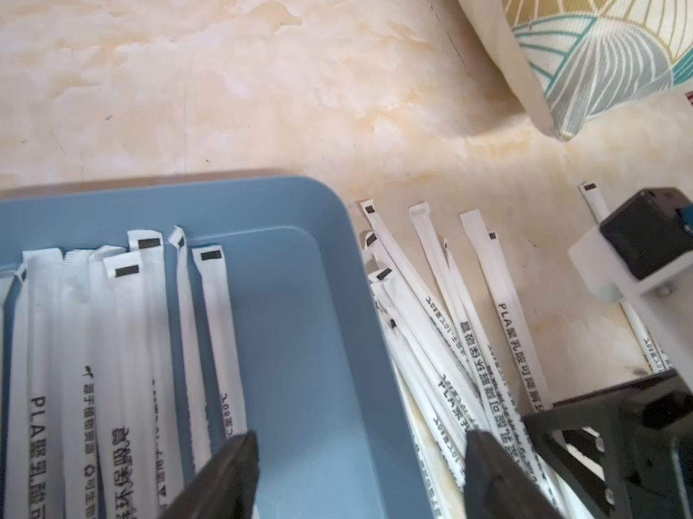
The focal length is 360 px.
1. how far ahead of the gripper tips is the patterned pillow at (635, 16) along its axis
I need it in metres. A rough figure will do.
Around 0.18 metres to go.
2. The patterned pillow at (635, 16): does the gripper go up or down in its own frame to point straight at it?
It's up in the gripper's frame.
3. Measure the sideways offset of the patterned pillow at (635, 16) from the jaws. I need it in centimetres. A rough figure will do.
Approximately 16 centimetres right.
